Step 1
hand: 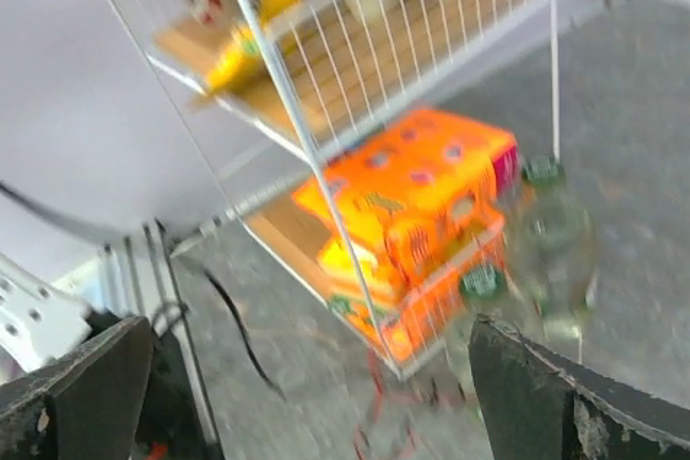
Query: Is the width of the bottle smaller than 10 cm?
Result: Yep.
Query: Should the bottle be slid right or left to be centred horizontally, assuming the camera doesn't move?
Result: Left.
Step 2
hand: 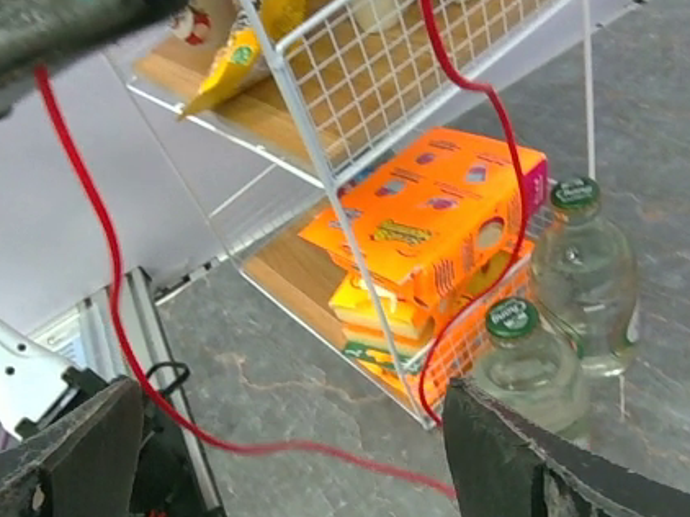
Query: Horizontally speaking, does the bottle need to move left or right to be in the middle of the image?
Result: Left.
